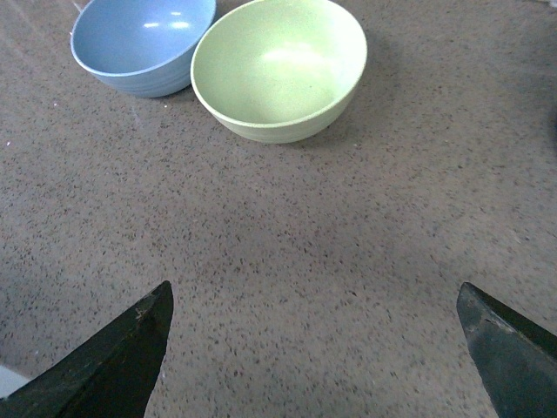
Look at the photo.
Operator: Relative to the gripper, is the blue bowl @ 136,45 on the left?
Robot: yes
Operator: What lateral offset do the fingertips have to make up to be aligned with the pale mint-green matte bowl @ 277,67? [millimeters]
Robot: left: 11 millimeters
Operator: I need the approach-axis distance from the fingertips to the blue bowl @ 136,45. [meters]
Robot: 0.316 meters
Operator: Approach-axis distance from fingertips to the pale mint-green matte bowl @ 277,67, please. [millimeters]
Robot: 268 millimeters
